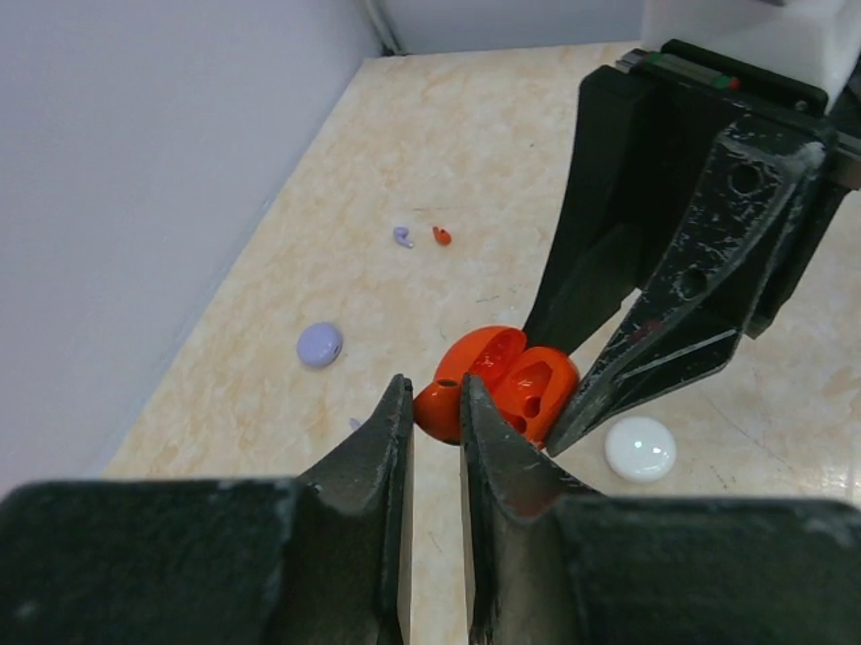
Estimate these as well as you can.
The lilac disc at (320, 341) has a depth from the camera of 54.8 cm.
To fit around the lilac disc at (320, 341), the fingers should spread 5.0 cm.
